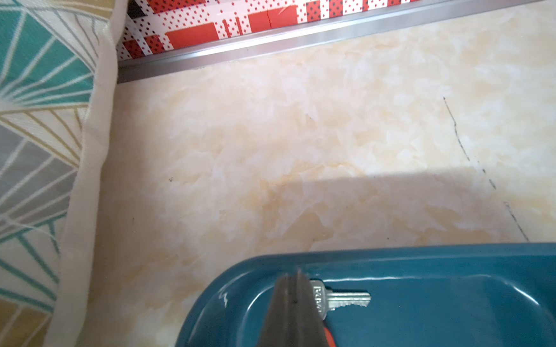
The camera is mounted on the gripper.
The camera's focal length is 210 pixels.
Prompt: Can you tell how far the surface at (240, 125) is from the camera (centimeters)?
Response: About 23.2 cm from the camera.

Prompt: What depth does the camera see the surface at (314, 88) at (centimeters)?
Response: It's about 23.4 cm away.

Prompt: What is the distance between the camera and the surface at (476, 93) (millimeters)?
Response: That's 205 mm.

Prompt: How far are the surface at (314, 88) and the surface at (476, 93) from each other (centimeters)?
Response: My estimate is 16.5 cm.

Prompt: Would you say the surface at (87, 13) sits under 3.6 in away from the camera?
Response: No

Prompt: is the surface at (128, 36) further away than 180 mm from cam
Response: Yes

